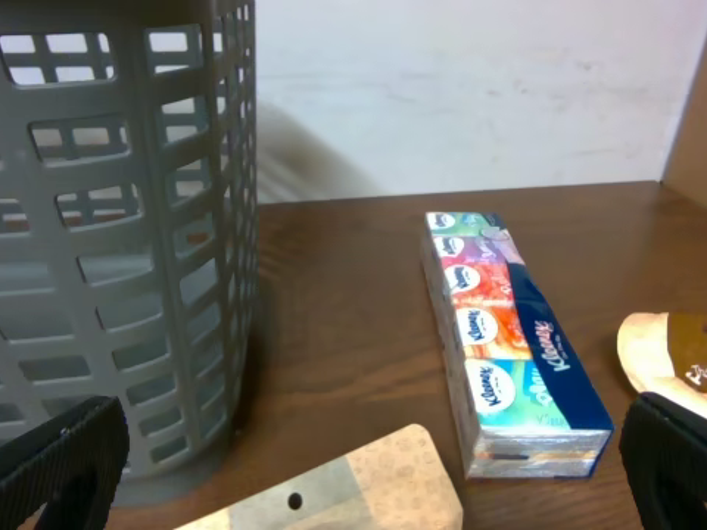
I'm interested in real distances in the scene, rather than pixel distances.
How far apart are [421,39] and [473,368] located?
41.6cm

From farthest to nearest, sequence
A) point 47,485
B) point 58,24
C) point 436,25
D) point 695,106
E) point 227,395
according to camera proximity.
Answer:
point 695,106
point 436,25
point 227,395
point 58,24
point 47,485

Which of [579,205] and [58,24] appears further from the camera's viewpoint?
[579,205]

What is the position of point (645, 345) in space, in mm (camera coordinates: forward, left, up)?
(333, -210, -58)

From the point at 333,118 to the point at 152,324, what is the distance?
1.449 ft

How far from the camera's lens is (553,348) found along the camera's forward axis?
0.962ft

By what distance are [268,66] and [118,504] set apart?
45.1 centimetres

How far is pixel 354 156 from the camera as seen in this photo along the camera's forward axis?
1.997 ft

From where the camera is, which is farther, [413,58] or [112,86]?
[413,58]

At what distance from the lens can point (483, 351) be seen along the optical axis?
293 mm

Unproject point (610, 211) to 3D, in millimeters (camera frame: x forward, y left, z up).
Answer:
(592, -328, 68)

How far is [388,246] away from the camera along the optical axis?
521 mm

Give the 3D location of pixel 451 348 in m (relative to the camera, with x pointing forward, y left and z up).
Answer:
(0.337, -0.070, -0.059)

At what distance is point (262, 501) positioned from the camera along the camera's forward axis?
0.794 feet

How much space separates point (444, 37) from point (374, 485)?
496 mm

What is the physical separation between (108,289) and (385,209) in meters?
0.45

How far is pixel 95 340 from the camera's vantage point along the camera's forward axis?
0.600 ft

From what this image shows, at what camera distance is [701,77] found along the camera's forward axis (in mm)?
588

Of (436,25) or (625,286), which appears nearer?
(625,286)

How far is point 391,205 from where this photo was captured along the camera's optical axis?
24.17 inches

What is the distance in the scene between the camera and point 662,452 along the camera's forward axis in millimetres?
80

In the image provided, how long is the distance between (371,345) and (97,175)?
26.6cm

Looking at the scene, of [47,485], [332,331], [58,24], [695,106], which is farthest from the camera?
[695,106]
